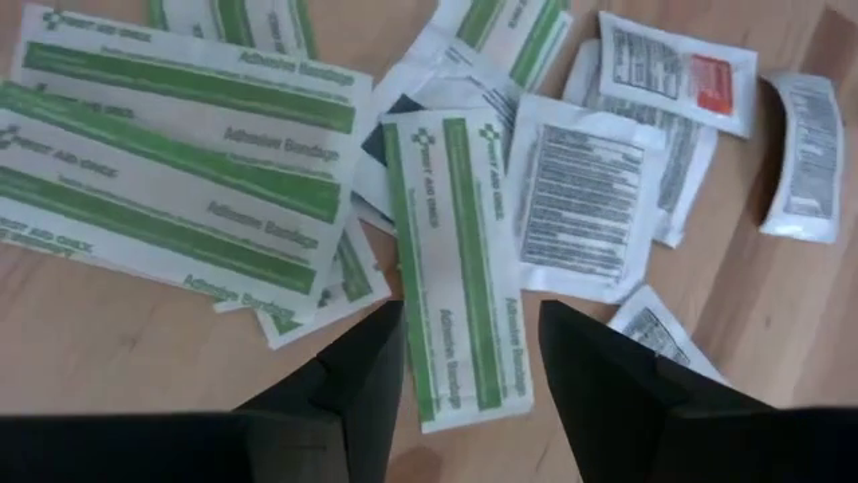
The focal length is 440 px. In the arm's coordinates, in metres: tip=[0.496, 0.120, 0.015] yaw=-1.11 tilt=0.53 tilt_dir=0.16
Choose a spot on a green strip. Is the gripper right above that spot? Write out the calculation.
Green strip: pixel (467, 262)
Going straight down, the gripper lands at: (463, 313)
Gap right in the picture ≈ 0.000 m
Gap up in the picture ≈ 0.014 m
Picture right, in the arm's axes = (cos(yaw), sin(yaw)) = (cos(-1.11), sin(-1.11)) = (0.445, -0.896)
Picture up, in the arm's axes = (-sin(yaw), cos(yaw)) = (0.896, 0.445)
Move = gap right × picture right + gap up × picture up = 0.000 × (0.445, -0.896) + 0.014 × (0.896, 0.445) = (0.013, 0.006) m
New position = tip + move = (0.496, 0.120) + (0.013, 0.006) = (0.509, 0.126) m
Length of the move = √(0.013² + 0.006²) = 0.014 m
Lined up (within 0.02 m)? 0.014 < 0.02, so yes
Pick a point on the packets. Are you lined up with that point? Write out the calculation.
Packets: pixel (335, 201)
Going straight down, the gripper lands at: (463, 313)
Gap right in the picture ≈ -0.037 m
Gap up in the picture ≈ 0.029 m
Picture right, in the arm's axes = (cos(yaw), sin(yaw)) = (cos(-1.11), sin(-1.11)) = (0.445, -0.896)
Picture up, in the arm's axes = (-sin(yaw), cos(yaw)) = (0.896, 0.445)
Move = gap right × picture right + gap up × picture up = -0.037 × (0.445, -0.896) + 0.029 × (0.896, 0.445) = (0.010, 0.046) m
New position = tip + move = (0.496, 0.120) + (0.010, 0.046) = (0.506, 0.166) m
Length of the move = √(0.010² + 0.046²) = 0.047 m
Lined up (within 0.02 m)? 0.047 ≥ 0.02, so no
